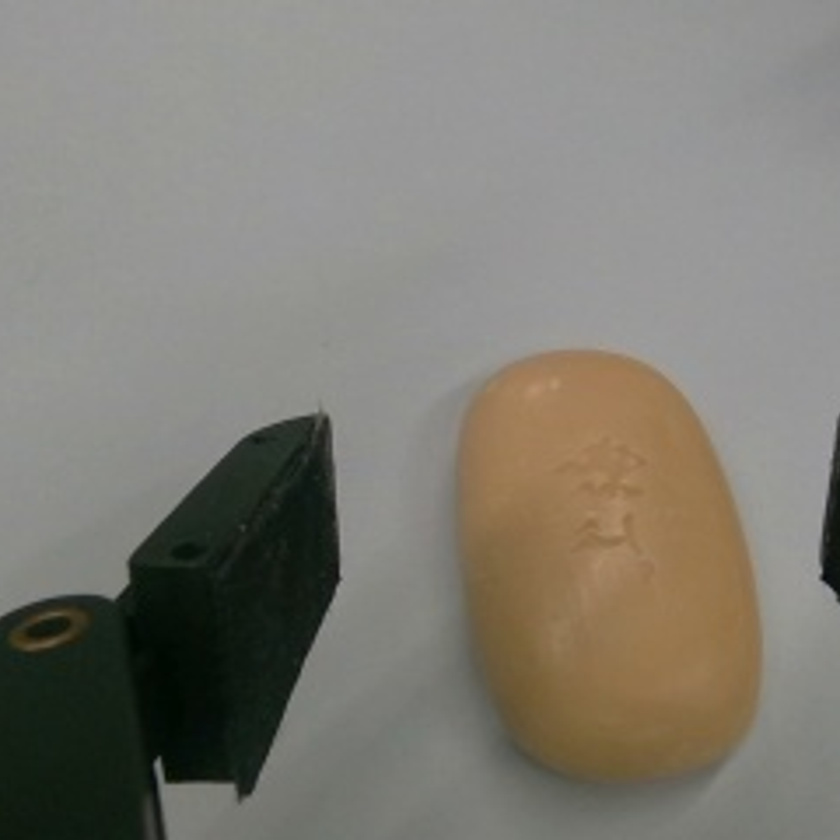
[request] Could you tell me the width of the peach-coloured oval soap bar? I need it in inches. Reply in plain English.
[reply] Best guess: 2.3 inches.
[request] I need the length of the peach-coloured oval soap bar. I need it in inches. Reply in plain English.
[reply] Probably 3.4 inches.
